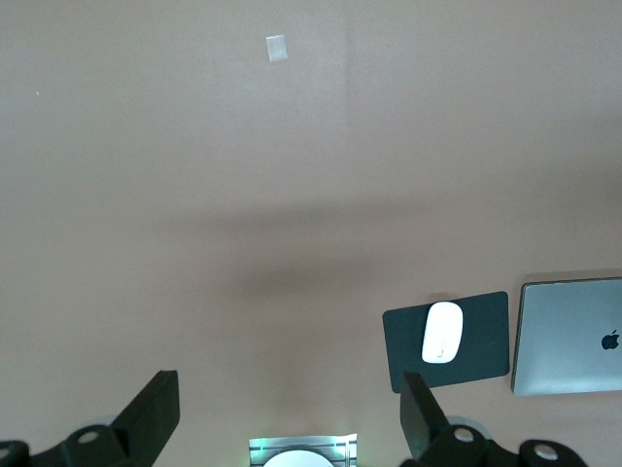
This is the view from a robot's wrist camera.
**Question:** Depth to point (357, 257), please. Use cm. Return JSON.
**Answer:** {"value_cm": 58.6}

**Question:** I'd like the distance from the camera to point (366, 325). Use cm. Return JSON.
**Answer:** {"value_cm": 62.0}

**Question:** Camera-to-point (166, 44) range? Use cm. Return JSON.
**Answer:** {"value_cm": 49.3}

